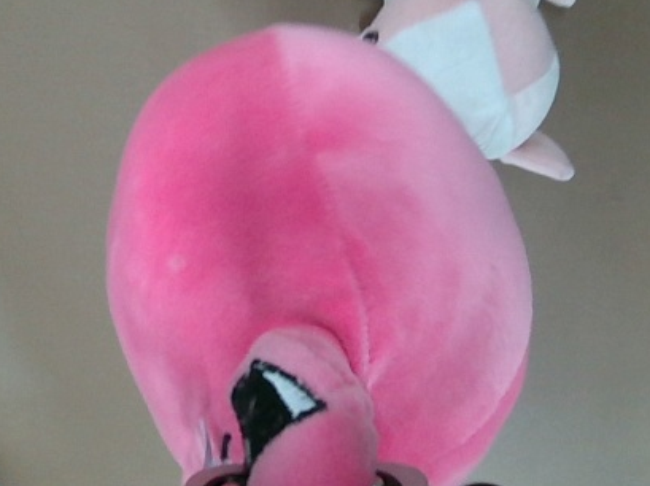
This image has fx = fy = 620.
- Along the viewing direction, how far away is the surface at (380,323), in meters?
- 0.140 meters
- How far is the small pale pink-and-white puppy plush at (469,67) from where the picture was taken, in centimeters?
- 27.9 centimeters
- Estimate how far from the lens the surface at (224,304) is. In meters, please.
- 0.140 meters
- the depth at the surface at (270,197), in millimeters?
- 145 millimeters
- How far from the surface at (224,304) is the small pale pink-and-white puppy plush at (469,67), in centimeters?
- 19.1 centimeters
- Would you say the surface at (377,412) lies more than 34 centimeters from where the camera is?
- No
